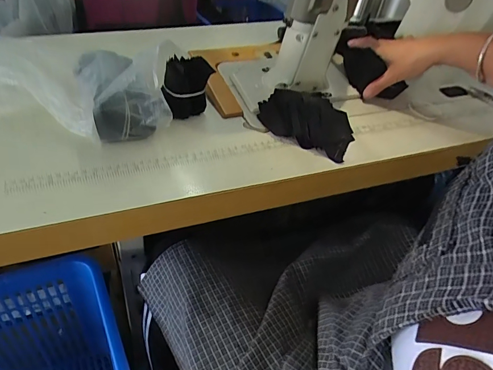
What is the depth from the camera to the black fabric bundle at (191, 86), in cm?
52.4
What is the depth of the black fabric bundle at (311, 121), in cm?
50.4
